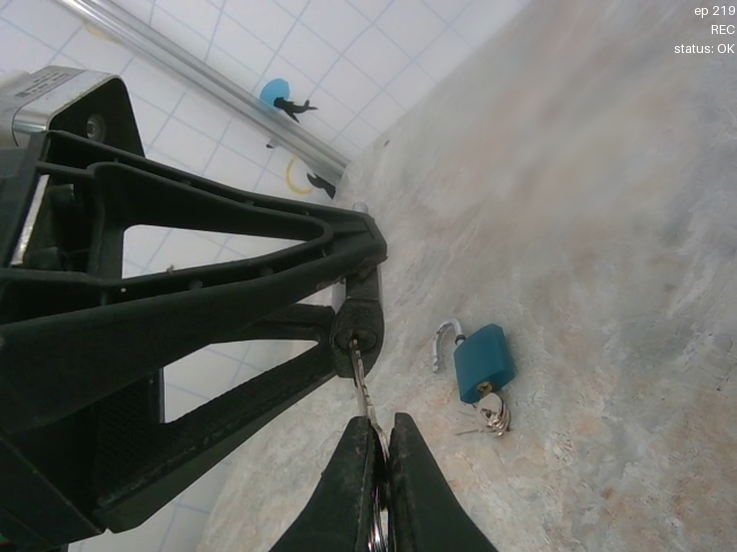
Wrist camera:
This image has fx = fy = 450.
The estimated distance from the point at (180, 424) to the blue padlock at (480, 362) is 7.4 inches.
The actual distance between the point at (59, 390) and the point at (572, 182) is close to 11.5 inches.
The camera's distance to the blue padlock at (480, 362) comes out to 10.2 inches.
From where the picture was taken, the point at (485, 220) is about 13.8 inches away.
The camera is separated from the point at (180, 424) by 4.2 inches.
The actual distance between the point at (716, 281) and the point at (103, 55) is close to 31.9 inches.
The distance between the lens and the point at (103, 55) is 26.5 inches.
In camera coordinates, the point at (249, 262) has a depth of 3.6 inches.
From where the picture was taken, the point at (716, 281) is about 7.3 inches away.
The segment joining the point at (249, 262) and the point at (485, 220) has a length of 11.3 inches.
